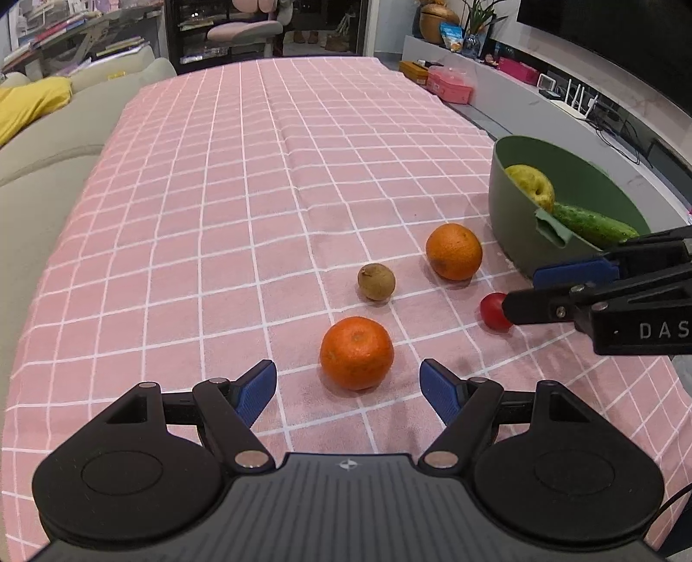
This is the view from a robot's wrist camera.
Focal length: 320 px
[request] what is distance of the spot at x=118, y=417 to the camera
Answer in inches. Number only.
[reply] 2.7
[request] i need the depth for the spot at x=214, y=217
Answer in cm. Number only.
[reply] 29.1
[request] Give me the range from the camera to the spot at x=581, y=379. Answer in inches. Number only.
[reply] 8.1
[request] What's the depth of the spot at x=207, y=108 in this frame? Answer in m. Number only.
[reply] 0.482
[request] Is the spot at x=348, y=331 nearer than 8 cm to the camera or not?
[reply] nope
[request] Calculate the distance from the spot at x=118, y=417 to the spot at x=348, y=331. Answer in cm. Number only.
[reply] 13.4
